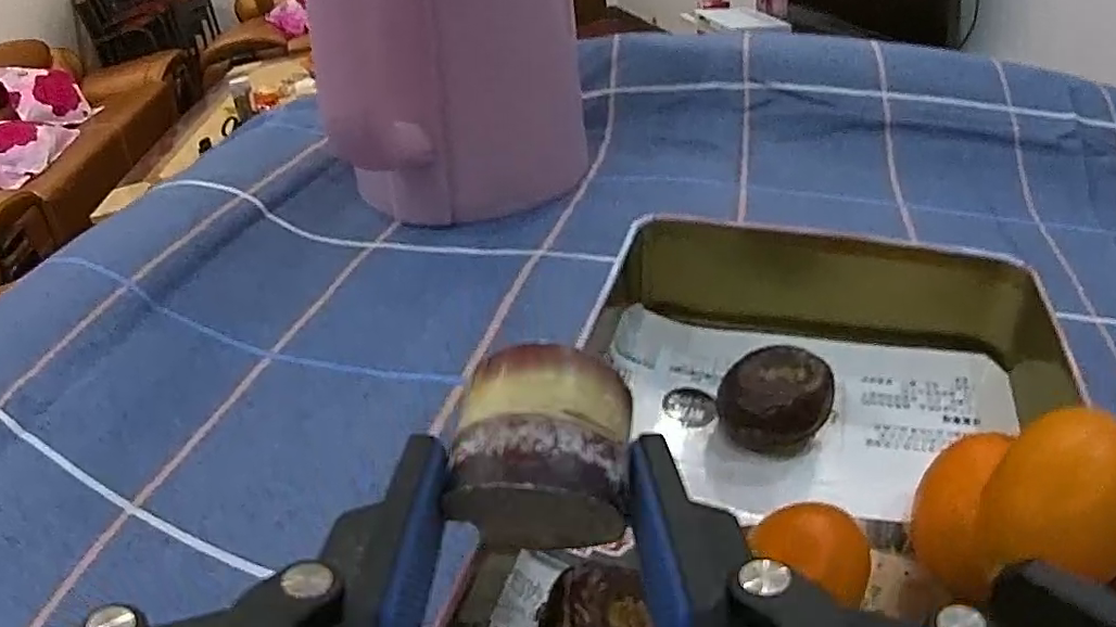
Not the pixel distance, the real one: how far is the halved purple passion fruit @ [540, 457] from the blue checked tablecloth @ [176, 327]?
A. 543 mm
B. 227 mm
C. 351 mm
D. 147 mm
B
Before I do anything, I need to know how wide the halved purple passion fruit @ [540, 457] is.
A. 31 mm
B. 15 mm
A
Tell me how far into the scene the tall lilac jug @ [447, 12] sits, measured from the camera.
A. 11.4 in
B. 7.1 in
A
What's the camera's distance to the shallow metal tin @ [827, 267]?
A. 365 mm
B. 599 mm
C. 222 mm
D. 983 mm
C
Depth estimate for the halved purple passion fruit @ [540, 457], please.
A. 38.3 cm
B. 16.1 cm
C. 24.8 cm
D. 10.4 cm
D
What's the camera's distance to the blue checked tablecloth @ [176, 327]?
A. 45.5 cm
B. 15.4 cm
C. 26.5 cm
C
